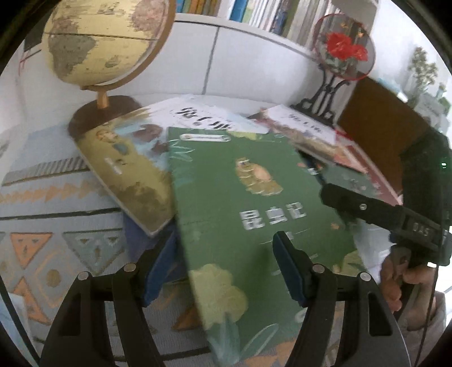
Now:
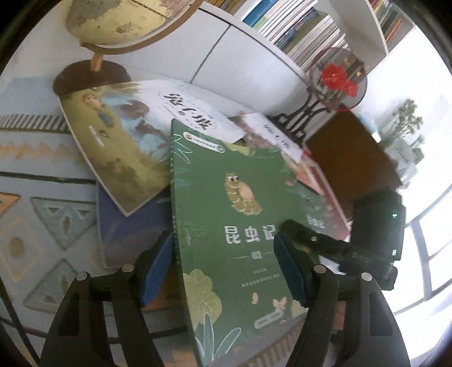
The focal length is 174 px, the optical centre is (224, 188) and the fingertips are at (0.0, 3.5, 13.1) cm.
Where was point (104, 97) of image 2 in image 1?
[117, 129]
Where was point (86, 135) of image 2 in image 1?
[104, 167]
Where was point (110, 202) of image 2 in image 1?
[133, 224]
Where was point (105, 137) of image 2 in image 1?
[123, 164]
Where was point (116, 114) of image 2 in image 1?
[130, 141]
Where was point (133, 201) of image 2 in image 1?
[157, 220]
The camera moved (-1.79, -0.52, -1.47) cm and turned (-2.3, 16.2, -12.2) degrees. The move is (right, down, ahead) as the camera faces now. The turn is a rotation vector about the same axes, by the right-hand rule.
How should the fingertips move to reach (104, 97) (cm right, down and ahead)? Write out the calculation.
Match in image 1: (117, 129)
Lens distortion: too large to triangulate
Depth by eye ~ 14.7 cm
Right of the camera ~ -14.0 cm
Down from the camera ~ -10.6 cm
From the fingertips = (right, down, depth) - fingertips = (-14.0, -10.6, 14.7) - (0.0, 3.5, 13.1) = (-14.0, -14.1, 1.6) cm
Is that point where the fingertips would close? no
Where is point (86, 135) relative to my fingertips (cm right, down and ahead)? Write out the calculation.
Match in image 1: (104, 167)
Lens distortion: too large to triangulate
Depth by eye ~ 11.4 cm
Right of the camera ~ -12.4 cm
Down from the camera ~ -4.7 cm
From the fingertips = (right, down, depth) - fingertips = (-12.4, -4.7, 11.4) - (0.0, 3.5, 13.1) = (-12.4, -8.2, -1.7) cm
Is that point where the fingertips would close? no
